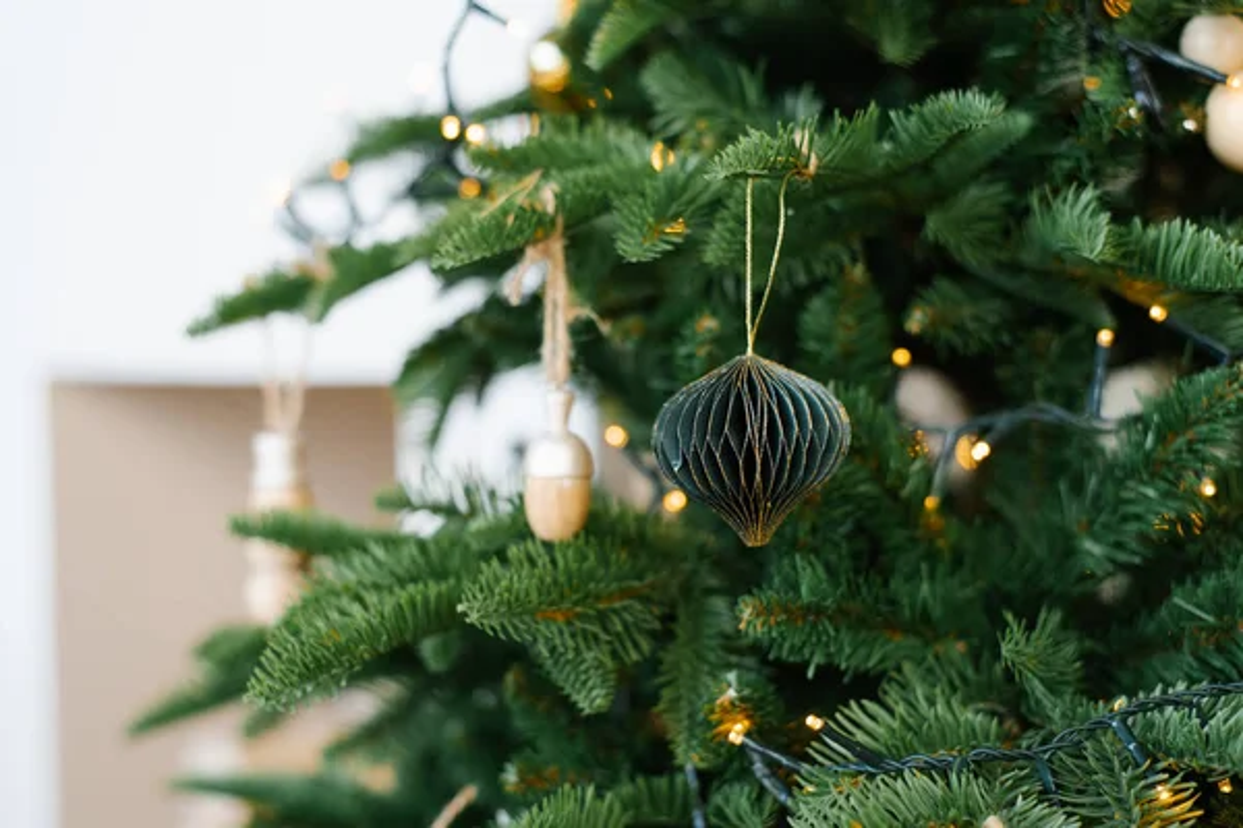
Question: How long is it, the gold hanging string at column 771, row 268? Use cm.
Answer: 6.9cm

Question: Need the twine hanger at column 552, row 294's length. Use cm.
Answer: 8.5cm

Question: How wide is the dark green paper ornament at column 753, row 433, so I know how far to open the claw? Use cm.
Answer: 7.0cm

